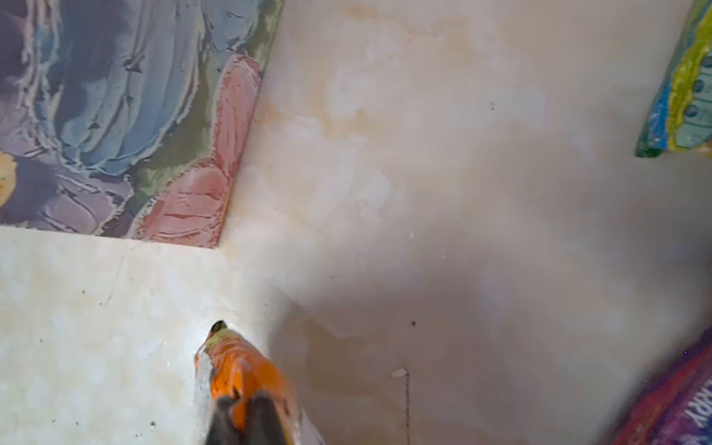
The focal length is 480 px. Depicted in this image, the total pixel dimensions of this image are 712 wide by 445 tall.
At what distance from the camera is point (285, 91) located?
263 mm

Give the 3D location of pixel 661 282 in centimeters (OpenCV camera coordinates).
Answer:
(10.9, 1.8, 21.5)

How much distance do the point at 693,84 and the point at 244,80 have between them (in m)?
0.183

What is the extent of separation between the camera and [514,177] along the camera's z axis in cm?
23.0

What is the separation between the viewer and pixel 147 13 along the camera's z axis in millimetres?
148

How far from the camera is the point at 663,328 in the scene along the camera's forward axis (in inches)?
8.42

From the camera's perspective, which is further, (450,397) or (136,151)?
(450,397)

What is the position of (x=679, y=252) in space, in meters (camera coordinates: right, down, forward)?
(0.115, 0.007, 0.214)

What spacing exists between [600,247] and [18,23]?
0.221 m

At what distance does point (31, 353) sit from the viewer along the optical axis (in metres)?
0.303

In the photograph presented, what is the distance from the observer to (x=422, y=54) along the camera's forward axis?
244 millimetres

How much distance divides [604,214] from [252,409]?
177 mm

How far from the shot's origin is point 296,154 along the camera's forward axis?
10.20 inches

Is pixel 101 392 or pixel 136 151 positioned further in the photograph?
pixel 101 392

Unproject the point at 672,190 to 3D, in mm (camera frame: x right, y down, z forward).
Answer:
(115, -14, 215)

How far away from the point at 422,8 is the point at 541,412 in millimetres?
175

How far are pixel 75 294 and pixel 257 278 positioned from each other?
13.9 cm

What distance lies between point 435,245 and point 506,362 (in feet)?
0.166

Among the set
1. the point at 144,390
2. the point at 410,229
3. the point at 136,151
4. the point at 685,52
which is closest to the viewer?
the point at 136,151

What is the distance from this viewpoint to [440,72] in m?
0.241

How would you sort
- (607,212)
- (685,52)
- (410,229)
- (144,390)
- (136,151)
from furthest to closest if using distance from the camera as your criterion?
(144,390) → (410,229) → (607,212) → (685,52) → (136,151)

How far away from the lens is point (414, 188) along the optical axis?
24.1 centimetres

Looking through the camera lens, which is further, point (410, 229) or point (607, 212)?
point (410, 229)
